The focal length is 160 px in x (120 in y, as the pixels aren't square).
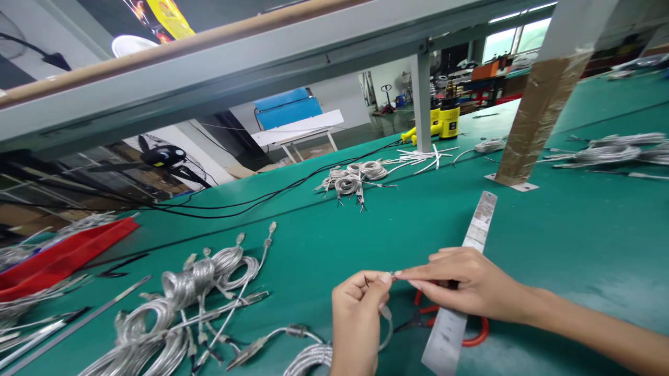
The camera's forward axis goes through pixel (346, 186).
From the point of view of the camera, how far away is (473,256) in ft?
0.562

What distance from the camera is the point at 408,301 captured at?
0.817 feet

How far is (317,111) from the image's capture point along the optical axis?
7.448ft

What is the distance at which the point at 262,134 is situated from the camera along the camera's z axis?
242.1 centimetres

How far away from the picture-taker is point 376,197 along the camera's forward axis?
48.8 cm

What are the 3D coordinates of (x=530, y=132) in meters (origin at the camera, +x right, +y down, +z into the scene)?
(0.348, -0.135, 0.309)

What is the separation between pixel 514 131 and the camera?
32.9 centimetres

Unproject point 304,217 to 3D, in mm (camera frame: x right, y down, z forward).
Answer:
(-130, 124, 496)

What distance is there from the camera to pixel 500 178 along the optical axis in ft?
1.353

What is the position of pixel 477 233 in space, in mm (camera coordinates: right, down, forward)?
(194, 93, 243)

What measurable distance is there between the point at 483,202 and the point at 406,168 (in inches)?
13.40

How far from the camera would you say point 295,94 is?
2.070 metres

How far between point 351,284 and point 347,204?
31.9 centimetres

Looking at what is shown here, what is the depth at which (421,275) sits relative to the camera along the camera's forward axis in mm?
177
